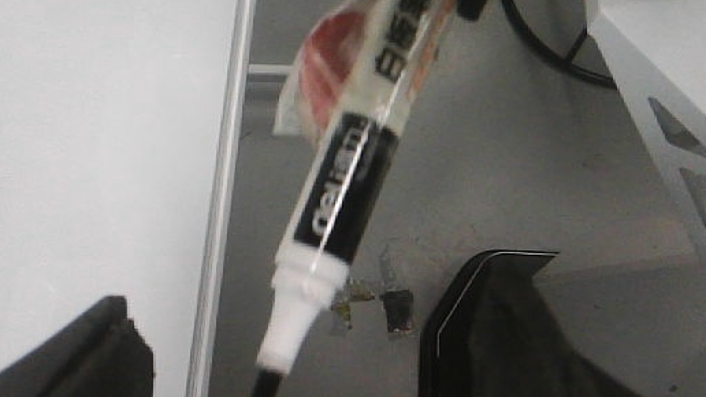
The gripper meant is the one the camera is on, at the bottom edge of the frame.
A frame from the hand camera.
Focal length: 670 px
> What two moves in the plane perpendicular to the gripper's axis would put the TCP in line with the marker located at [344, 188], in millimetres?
right: 8 millimetres, up: 24 millimetres
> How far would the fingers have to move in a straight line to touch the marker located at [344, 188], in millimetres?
43 millimetres
